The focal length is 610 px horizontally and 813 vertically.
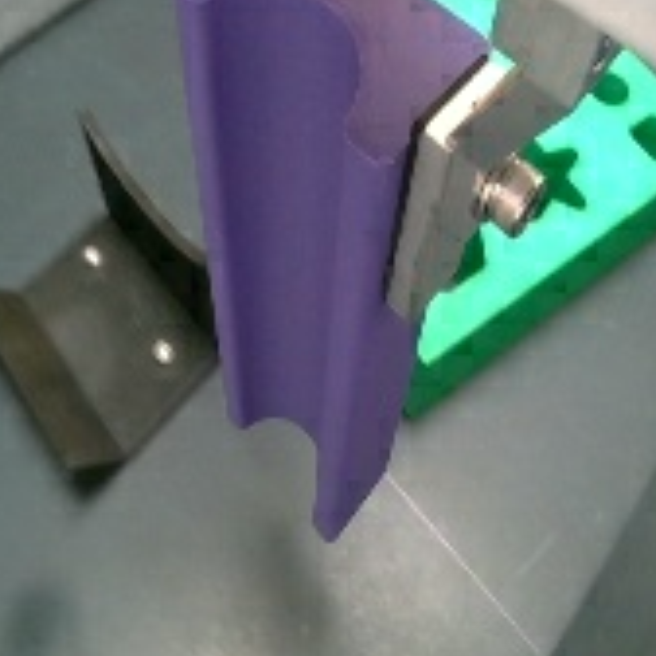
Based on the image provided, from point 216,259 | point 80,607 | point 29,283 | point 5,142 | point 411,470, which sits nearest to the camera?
point 216,259

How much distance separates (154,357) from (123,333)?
0.080 feet

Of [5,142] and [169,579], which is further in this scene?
[5,142]

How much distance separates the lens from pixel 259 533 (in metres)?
0.329

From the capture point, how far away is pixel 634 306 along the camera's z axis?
1.309 ft

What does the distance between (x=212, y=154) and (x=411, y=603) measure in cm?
21.8

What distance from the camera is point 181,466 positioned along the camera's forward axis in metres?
0.341

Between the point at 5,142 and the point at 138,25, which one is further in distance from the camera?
the point at 138,25

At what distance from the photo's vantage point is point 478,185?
11.4 centimetres

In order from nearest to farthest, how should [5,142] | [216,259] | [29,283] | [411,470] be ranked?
[216,259] < [411,470] < [29,283] < [5,142]

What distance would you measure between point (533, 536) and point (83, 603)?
23.6 cm

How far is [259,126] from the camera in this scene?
0.170 m

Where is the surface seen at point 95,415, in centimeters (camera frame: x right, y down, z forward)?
(-13.3, 3.8, 34.1)

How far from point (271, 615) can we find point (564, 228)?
0.745 ft

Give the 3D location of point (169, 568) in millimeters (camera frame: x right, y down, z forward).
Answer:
(-83, 95, 318)

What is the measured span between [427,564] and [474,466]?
0.167 feet

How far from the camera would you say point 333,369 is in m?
0.175

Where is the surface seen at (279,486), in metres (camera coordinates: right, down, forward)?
(-0.027, 0.065, 0.340)

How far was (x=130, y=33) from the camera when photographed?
1.601ft

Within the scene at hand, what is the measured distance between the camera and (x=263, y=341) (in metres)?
0.239

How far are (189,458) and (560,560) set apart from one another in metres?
0.202

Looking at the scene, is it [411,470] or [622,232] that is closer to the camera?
[411,470]

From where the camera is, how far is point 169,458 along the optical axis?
34.2 centimetres
